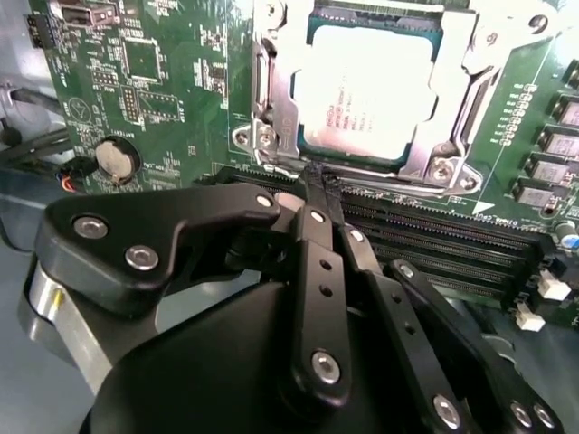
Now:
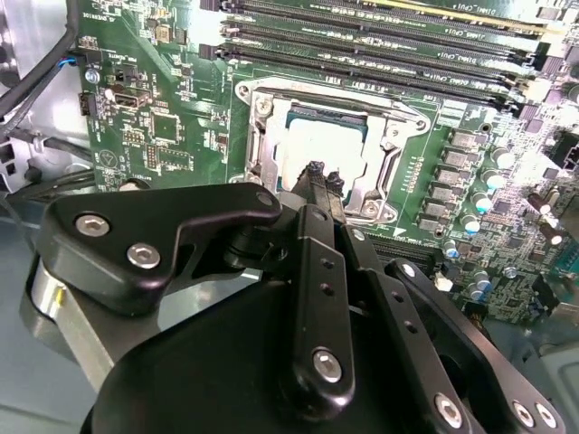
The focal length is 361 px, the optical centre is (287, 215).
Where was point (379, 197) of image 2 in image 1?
[455, 153]
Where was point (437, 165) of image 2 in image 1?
[560, 98]
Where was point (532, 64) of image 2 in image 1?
out of view
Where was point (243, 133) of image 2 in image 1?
[247, 60]
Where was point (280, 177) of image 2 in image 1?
[301, 125]
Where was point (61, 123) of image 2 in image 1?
[26, 67]
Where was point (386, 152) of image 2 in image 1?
[472, 77]
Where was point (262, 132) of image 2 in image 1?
[273, 55]
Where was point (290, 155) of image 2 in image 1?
[316, 90]
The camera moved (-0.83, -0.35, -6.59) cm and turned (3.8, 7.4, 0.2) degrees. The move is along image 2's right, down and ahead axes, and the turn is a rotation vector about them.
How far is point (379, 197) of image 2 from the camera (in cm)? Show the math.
Match in image 1: (455, 153)
Lens distortion: small
With the camera's turn undone = (455, 153) rotated by (-3.8, -7.4, -0.2) degrees = (400, 179)
Disparity in x = 400 − 379 = 21 px
Pixels from centre = 400 − 287 = 113 px
Depth = (focal length × move right − pixels from centre × move ahead) ÷ disparity = (361 × (-0.83) − 113 × (-6.59)) ÷ 21 = (-299.63 − (-744.67)) ÷ 21 = 445.04 ÷ 21 = 21.2 cm
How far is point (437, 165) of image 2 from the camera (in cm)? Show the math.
Match in image 1: (560, 98)
Lens distortion: small
With the camera's turn undone = (560, 98) rotated by (-3.8, -7.4, -0.2) degrees = (489, 131)
Disparity in x = 489 − 437 = 52 px
Pixels from centre = 489 − 287 = 202 px
Depth = (focal length × move right − pixels from centre × move ahead) ÷ disparity = (361 × (-0.83) − 202 × (-6.59)) ÷ 52 = (-299.63 − (-1331.18)) ÷ 52 = 1031.55 ÷ 52 = 19.8 cm
